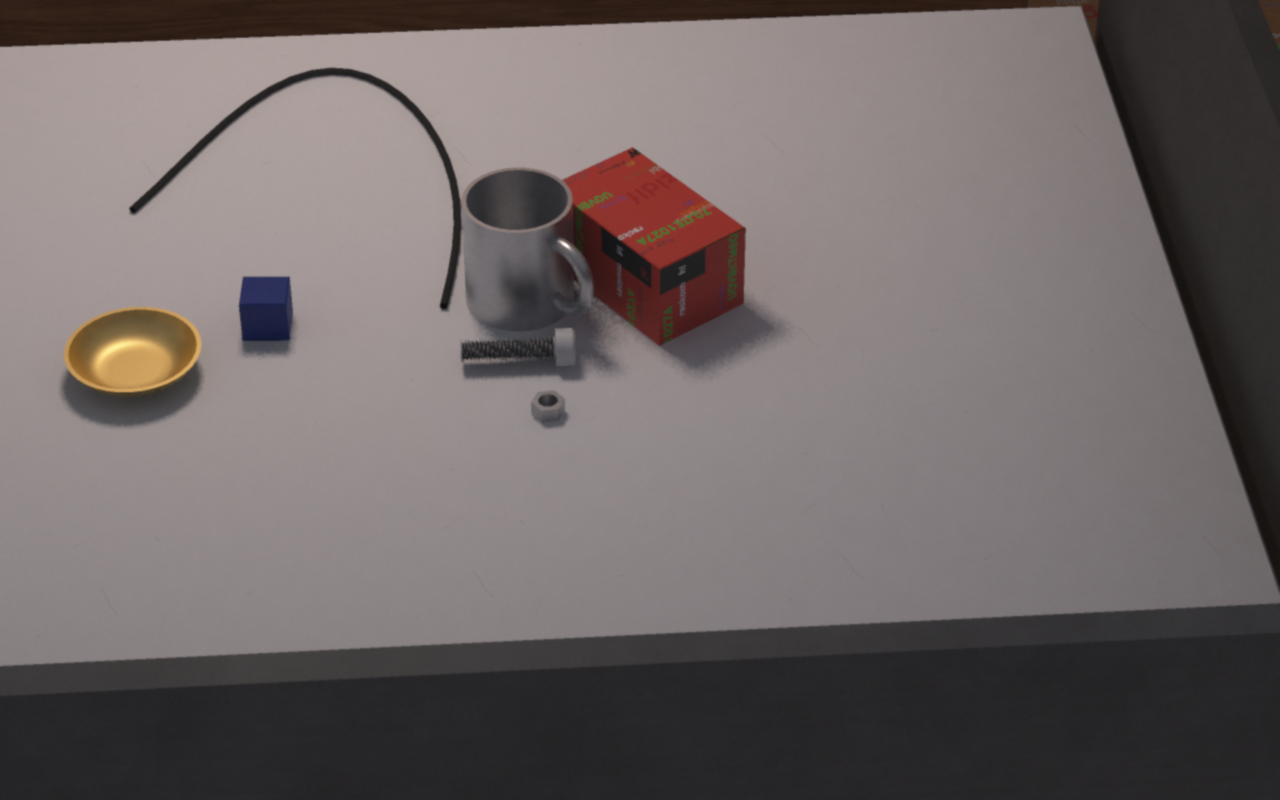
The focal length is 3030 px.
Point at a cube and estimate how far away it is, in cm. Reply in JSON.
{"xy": [266, 308], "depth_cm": 200.7}
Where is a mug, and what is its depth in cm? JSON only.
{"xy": [522, 251], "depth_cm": 199.1}
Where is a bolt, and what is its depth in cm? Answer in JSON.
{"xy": [525, 348], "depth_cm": 199.4}
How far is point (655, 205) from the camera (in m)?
2.03
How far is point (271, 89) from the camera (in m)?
2.25
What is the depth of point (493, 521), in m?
1.89
